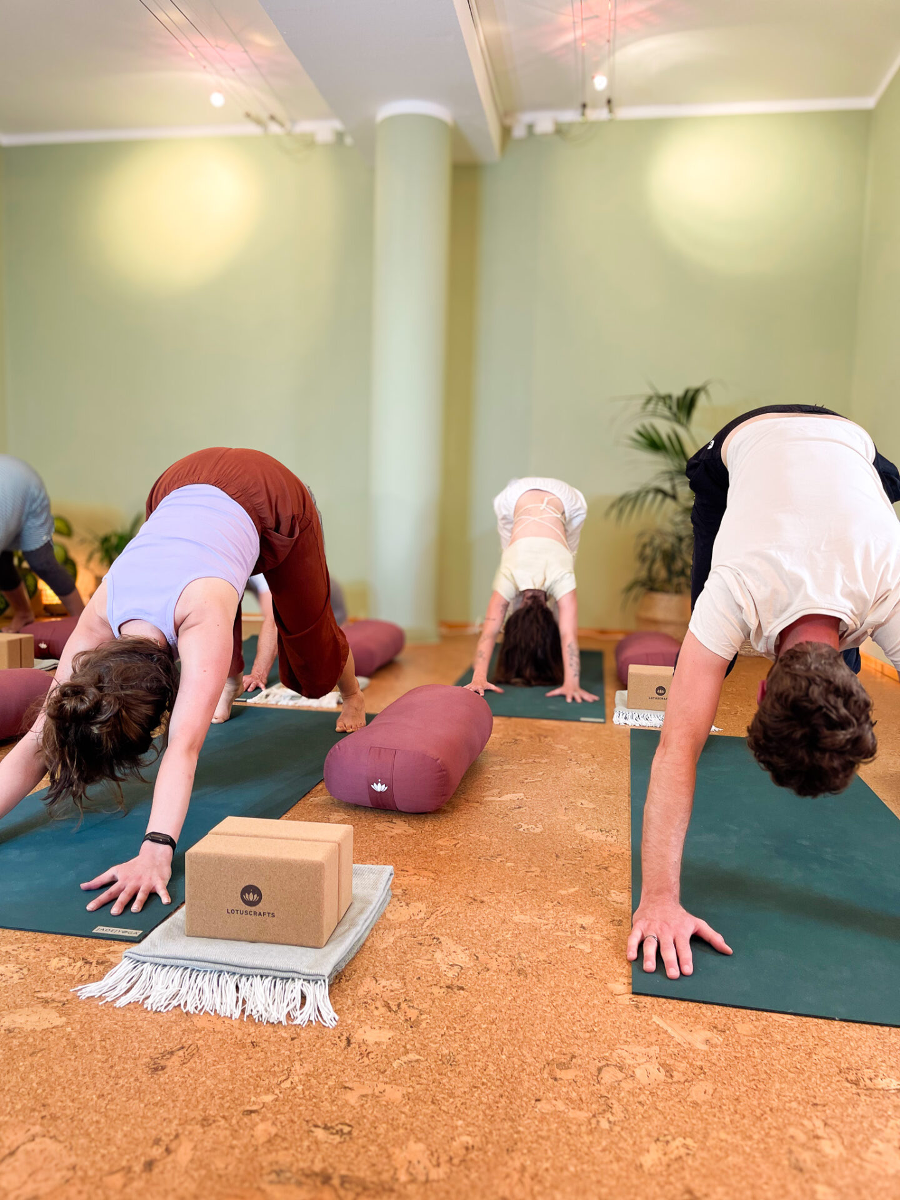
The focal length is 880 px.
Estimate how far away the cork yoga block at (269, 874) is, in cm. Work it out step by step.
Opposite edges: (185, 881), (352, 881)
Real size ≈ 29.4 cm
Apparent size = 352 - 185 = 167 px
Distance from the camera = focal length · real size / apparent size = 880 · 29.4 / 167 = 154.9 cm
